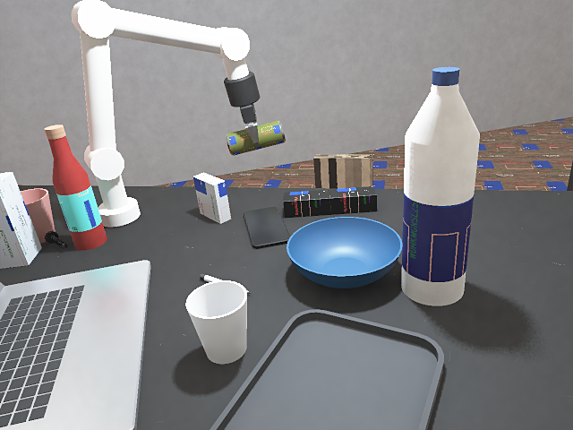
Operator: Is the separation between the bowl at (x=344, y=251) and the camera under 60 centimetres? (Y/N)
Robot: N
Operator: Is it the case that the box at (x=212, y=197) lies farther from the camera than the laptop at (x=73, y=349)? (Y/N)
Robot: Y
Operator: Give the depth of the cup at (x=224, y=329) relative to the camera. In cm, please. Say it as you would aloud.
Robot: Fifty-four centimetres
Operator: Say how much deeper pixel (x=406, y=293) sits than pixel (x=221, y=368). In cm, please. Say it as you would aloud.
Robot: Nine centimetres
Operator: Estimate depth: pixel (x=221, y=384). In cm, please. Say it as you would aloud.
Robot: Fifty-five centimetres
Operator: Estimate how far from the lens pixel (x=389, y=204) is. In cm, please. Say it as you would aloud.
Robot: Ninety-three centimetres
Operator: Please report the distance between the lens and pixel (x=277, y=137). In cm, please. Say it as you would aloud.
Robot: One hundred seven centimetres
